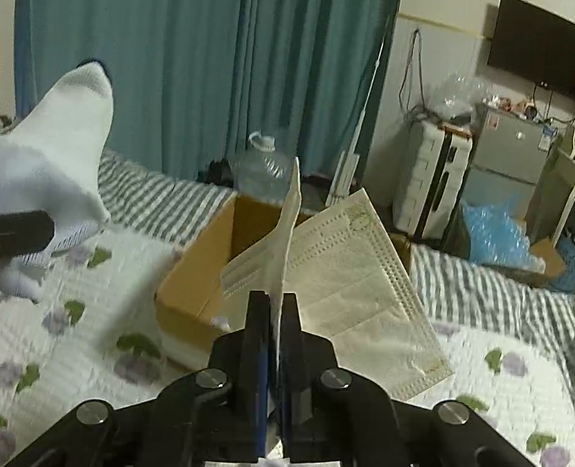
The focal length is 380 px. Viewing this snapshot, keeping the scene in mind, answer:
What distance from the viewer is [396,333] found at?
0.483 feet

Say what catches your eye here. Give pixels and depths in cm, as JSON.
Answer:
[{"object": "dark TV", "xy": [546, 54], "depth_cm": 158.6}, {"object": "small fridge", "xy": [508, 154], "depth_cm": 164.1}]

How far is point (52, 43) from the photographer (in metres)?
0.923

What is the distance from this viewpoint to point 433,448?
0.066m

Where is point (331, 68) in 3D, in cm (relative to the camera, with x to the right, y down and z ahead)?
(26.9, -97.8, 212.3)

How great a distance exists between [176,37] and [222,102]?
703 mm

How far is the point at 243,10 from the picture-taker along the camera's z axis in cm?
200.3

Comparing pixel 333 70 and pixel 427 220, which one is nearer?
pixel 427 220

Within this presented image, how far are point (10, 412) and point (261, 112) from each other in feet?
7.543

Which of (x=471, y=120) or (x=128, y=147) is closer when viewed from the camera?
(x=128, y=147)

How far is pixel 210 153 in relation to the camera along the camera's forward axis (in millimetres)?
2280

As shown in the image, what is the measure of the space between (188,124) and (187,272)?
1.729m

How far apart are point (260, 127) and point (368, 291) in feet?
7.809

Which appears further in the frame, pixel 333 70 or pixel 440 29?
pixel 333 70

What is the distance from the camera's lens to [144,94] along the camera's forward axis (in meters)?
1.491

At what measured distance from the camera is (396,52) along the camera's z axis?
1.944 m

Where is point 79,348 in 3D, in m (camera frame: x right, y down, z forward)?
(-0.235, 0.136, 0.376)

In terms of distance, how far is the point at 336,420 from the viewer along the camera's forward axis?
0.076 metres
